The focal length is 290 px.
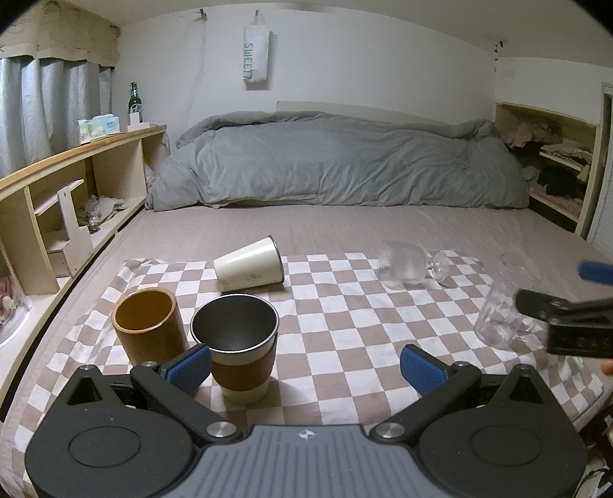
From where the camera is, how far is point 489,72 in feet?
3.824

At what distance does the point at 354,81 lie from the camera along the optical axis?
1198mm

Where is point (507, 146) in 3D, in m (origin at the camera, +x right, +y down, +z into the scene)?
(1.245, -0.825, 1.290)

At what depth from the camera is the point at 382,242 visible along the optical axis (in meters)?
0.837

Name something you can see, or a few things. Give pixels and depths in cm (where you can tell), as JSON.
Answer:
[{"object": "brown sleeve", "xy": [245, 373], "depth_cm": 25.2}, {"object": "clear mug", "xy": [502, 310]}, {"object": "grey duvet", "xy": [337, 164], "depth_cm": 107.8}, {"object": "cream cup", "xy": [248, 266], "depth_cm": 44.3}, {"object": "ribbed clear glass", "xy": [405, 262]}, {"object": "upright brown cup", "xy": [147, 329]}]

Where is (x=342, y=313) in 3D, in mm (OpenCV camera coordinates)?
(56, 52, 435)

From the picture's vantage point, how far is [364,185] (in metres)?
1.101

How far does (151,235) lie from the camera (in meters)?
0.783

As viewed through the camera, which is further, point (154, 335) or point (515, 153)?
point (515, 153)

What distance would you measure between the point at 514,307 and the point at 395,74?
4.733 ft

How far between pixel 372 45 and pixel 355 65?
167mm

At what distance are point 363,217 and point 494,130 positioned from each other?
4.185 feet

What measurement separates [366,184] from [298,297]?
809mm

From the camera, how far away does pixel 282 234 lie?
0.869 meters

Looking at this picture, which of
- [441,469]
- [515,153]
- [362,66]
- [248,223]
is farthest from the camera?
[515,153]

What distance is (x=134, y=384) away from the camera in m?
0.083

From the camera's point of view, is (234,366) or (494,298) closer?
(234,366)

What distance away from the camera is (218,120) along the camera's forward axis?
3.631 ft
